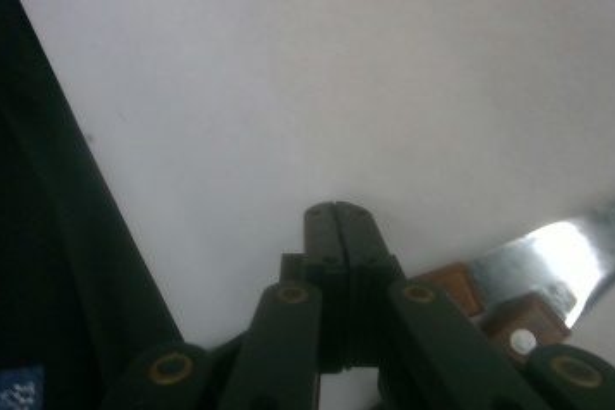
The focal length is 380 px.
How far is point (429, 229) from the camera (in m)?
0.106
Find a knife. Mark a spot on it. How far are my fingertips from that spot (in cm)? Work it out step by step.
Where the fingertips would meet: at (330, 229), depth: about 11.2 cm
Knife: at (528, 288), depth: about 9.9 cm
Forward = object depth - fingertip depth = 9.9 - 11.2 = -1.3 cm
Right of the fingertips: about 5.2 cm
Down from the fingertips: about 1.5 cm
Total distance = sqrt(forward^2 + right^2 + down^2) = sqrt((-1.3)^2 + 5.2^2 + 1.5^2) = 5.6 cm
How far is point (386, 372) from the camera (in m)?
0.073
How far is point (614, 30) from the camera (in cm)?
10.0
